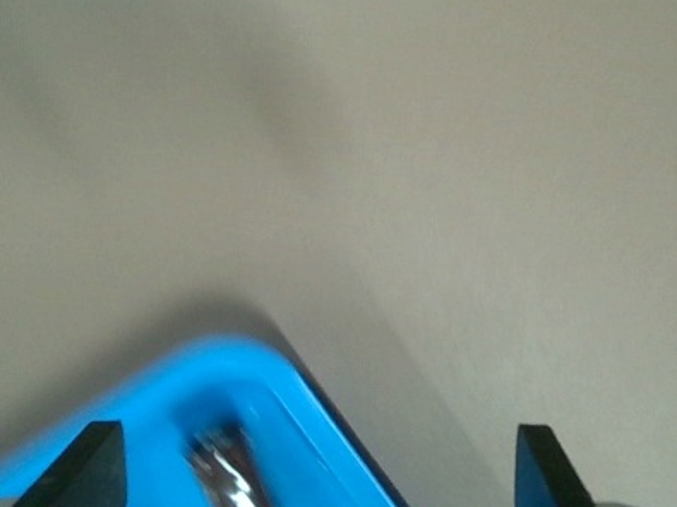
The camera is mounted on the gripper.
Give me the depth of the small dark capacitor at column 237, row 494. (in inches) I'd estimate 12.3 inches.
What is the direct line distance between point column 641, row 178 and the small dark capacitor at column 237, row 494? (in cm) approx 23.8 centimeters
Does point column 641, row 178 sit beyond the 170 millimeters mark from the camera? yes
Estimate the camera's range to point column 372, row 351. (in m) Estimated at 0.319 meters.
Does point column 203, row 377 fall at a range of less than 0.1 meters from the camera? no
